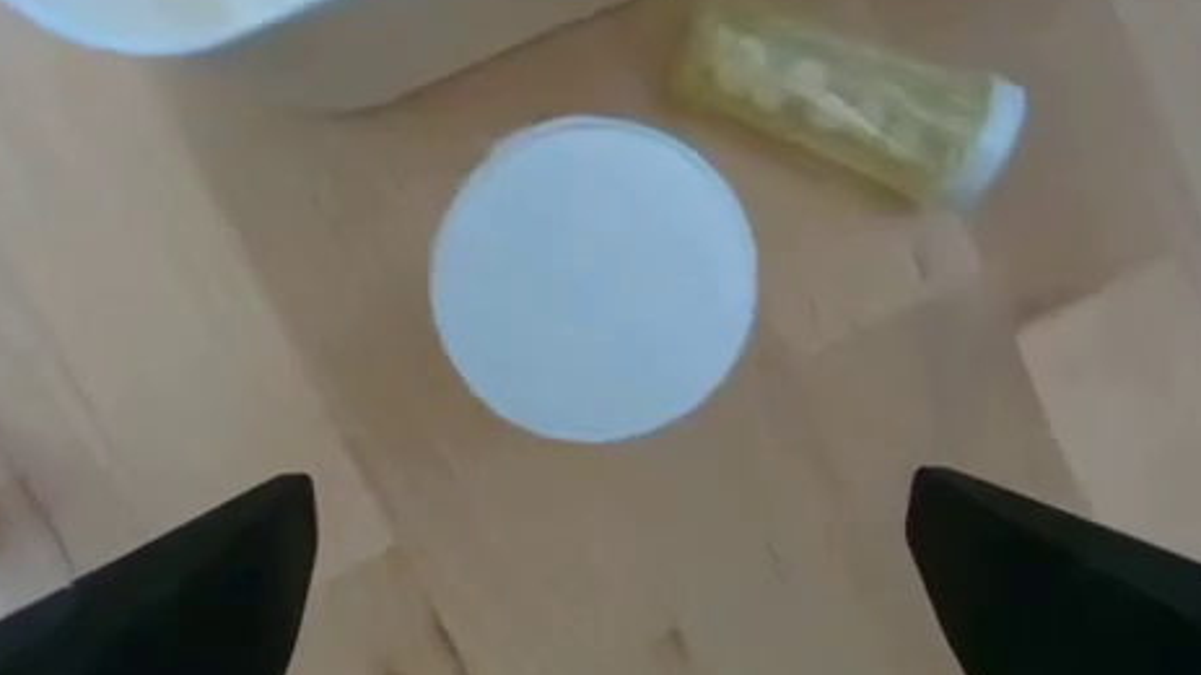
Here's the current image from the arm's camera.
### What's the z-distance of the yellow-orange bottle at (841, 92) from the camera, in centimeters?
The depth is 16.5 centimeters.

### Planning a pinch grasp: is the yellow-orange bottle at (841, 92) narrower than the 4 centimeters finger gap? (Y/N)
Y

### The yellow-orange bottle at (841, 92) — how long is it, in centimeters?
Maybe 6.5 centimeters.

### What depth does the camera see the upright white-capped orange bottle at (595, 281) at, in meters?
Roughly 0.115 meters from the viewpoint.

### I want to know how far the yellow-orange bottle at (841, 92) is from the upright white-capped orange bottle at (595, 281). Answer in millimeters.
83 millimeters or so.

